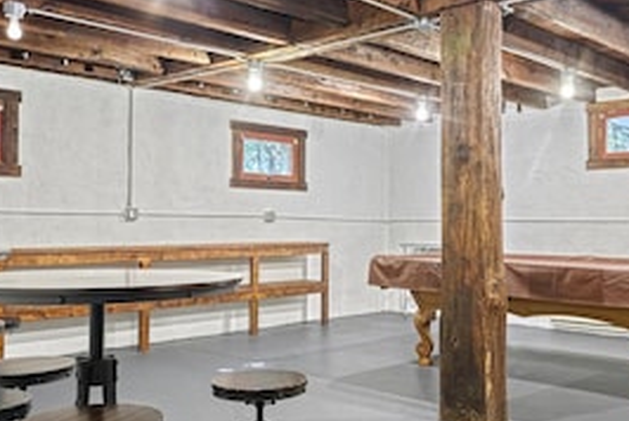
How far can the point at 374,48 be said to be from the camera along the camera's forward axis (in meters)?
5.61

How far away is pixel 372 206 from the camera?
897 cm

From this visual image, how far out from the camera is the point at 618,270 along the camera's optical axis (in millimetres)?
4059

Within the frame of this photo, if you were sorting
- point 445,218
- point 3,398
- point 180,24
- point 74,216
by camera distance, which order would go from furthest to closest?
point 74,216
point 180,24
point 445,218
point 3,398

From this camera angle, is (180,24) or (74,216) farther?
(74,216)

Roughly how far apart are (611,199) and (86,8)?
204 inches

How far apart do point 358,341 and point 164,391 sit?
2.31 meters

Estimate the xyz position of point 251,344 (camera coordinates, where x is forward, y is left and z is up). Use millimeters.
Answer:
(6523, 557, -1256)

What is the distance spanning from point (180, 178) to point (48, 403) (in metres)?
3.00

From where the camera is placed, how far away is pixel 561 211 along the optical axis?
23.7 feet

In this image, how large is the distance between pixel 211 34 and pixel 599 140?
4.11m

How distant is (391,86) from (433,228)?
2.45 meters

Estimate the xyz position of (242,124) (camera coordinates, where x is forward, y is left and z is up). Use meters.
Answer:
(7.58, 0.75, 0.93)

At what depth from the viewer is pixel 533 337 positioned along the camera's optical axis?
6581 mm

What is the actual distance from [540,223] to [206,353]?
3.84 m

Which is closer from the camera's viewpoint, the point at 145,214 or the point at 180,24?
the point at 180,24

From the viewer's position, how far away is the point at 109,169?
6.62m

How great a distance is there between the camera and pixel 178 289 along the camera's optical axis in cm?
219

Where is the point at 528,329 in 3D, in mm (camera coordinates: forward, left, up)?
(7023, -2270, -1258)

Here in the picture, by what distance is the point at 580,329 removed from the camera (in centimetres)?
684

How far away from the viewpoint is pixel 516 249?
7.58 meters

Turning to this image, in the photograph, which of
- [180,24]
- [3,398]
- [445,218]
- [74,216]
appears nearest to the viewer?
[3,398]

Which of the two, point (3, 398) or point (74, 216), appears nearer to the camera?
point (3, 398)
